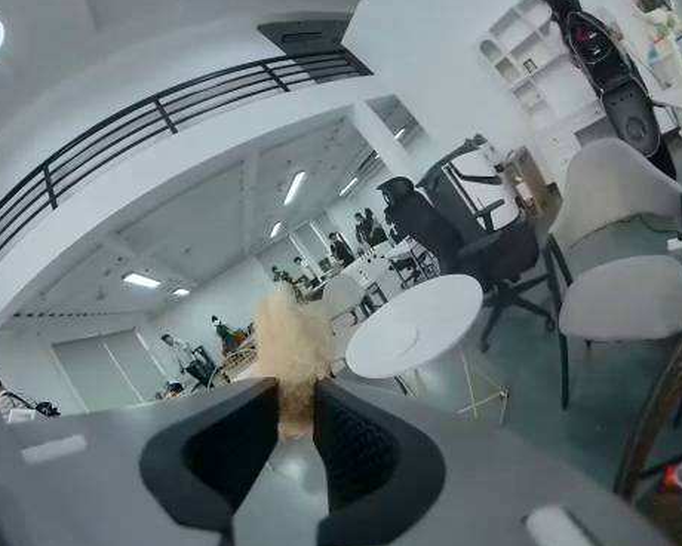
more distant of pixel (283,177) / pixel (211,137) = pixel (283,177)
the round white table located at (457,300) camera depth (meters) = 0.67
